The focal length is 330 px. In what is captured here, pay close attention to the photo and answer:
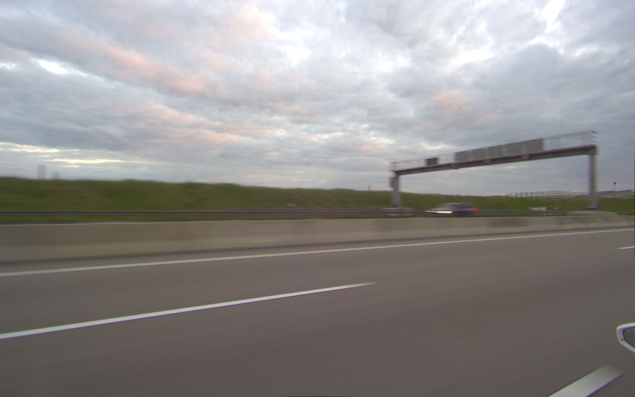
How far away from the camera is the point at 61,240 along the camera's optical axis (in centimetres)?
766

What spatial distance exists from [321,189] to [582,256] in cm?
3336

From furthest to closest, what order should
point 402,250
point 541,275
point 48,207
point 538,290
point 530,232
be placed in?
point 48,207 > point 530,232 > point 402,250 > point 541,275 > point 538,290

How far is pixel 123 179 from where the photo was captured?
3048 centimetres

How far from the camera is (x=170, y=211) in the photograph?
25.2 m

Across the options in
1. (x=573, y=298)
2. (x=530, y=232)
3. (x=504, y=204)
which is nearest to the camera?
(x=573, y=298)

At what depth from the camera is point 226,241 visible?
31.2 ft

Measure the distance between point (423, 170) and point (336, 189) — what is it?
11.4 meters

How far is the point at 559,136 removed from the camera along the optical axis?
25952mm

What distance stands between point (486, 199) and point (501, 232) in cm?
4503

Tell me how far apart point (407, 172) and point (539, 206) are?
34787mm

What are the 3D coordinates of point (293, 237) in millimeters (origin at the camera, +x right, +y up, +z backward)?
(-867, -1134, -10661)

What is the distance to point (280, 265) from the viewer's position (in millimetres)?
7502

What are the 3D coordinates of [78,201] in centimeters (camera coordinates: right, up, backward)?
(-1940, -5, -2616)

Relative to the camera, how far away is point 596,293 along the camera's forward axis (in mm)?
5595

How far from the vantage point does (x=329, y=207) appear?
37.7m

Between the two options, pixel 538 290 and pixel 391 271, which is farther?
pixel 391 271

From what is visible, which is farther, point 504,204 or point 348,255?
point 504,204

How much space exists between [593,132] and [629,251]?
60.4 ft

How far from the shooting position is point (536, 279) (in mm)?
6581

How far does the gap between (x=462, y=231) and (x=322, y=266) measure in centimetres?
1004

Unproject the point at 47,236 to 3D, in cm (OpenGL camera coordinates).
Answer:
(-630, -78, -751)

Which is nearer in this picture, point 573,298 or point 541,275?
point 573,298
